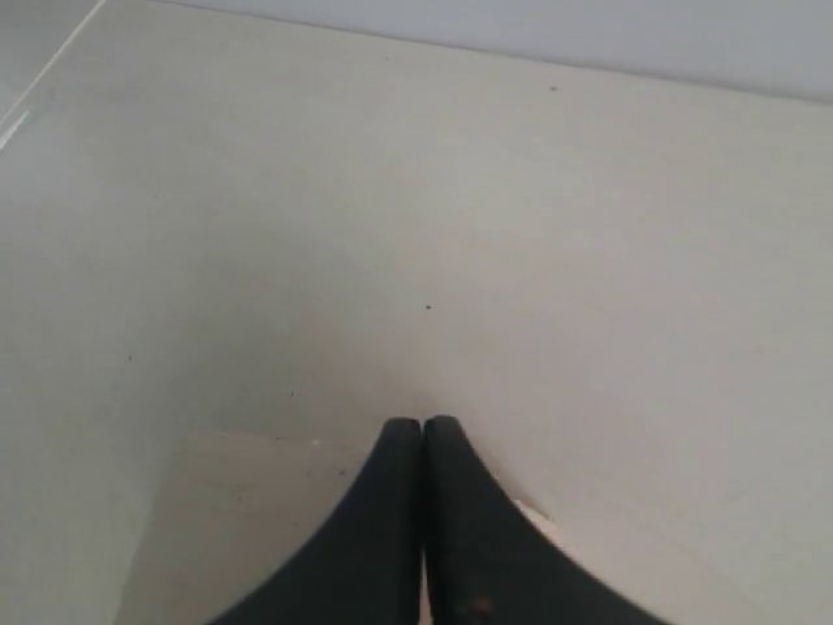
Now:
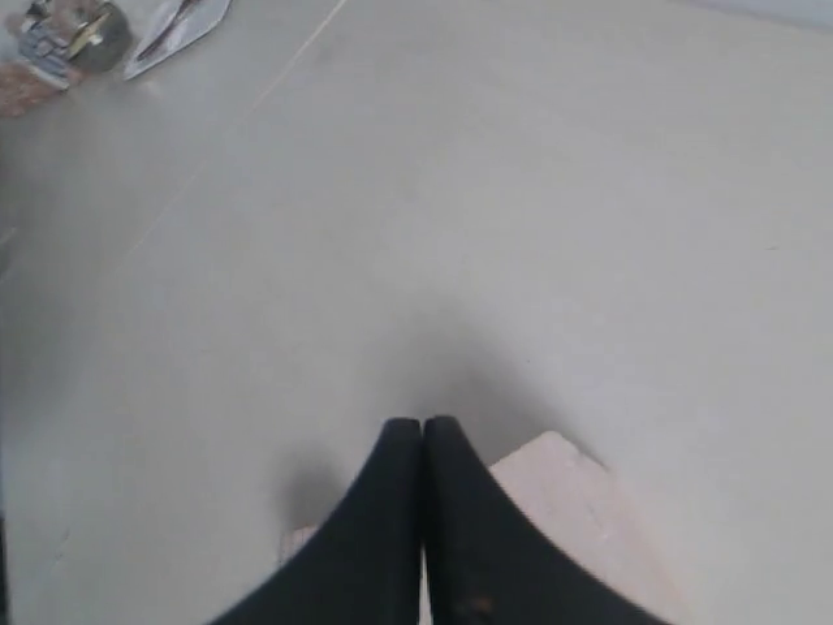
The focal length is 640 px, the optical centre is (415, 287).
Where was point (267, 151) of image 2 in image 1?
out of view
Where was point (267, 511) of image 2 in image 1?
out of view
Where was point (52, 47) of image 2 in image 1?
out of view
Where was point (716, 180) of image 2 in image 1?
[374, 222]
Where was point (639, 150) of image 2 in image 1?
[306, 192]
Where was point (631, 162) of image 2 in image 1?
[298, 206]
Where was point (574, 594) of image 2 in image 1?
on the gripper
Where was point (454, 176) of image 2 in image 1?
[129, 236]
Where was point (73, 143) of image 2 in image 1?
out of view
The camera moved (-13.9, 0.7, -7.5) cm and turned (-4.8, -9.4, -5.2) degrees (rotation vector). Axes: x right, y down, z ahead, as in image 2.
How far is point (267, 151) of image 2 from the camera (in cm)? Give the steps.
In image 1: out of view, so can't triangulate
Depth: about 70.5 cm
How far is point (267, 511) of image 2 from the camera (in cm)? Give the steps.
In image 1: out of view, so can't triangulate
Depth: about 45.4 cm
